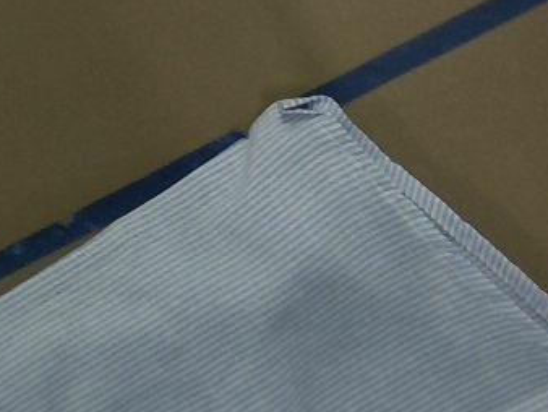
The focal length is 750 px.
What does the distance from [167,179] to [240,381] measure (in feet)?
0.256

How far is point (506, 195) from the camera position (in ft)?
0.887

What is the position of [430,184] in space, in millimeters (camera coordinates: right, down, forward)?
(54, -8, 271)

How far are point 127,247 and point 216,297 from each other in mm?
37

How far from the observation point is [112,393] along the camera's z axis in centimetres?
27.1

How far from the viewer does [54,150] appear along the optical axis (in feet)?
0.895

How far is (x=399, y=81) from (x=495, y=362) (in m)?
0.102

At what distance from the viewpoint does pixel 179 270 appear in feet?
0.880

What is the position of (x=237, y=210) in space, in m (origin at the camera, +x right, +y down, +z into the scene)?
(-0.013, 0.001, 0.267)

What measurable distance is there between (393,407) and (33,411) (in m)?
0.132

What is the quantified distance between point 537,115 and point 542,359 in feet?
0.271

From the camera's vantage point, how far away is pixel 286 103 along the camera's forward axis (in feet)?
0.874

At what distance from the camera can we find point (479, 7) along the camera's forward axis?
0.266m

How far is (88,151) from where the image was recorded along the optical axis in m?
0.273

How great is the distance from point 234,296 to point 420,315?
6.5 cm

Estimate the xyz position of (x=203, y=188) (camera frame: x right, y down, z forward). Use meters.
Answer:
(-0.025, -0.006, 0.268)

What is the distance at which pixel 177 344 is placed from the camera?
0.883 ft

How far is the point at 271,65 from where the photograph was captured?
26.9cm
